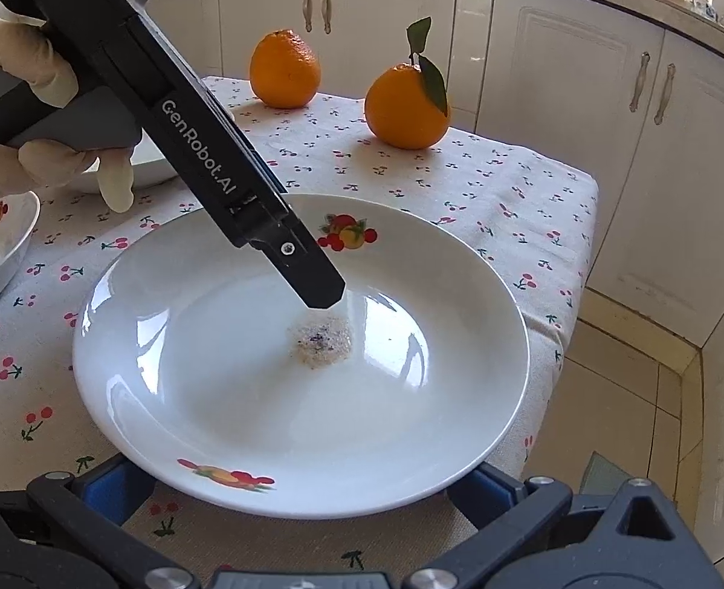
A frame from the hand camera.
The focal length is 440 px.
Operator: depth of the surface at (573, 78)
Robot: Looks like 82.4 centimeters.
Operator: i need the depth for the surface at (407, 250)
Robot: Estimated at 21.5 centimeters.
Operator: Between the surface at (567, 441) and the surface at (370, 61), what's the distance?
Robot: Close to 99.3 centimeters.
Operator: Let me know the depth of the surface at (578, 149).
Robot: Roughly 90.5 centimeters from the viewpoint.
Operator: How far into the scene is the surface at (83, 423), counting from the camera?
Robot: Its depth is about 15.1 centimeters.
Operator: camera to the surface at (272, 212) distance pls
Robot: The depth is 14.1 centimeters.
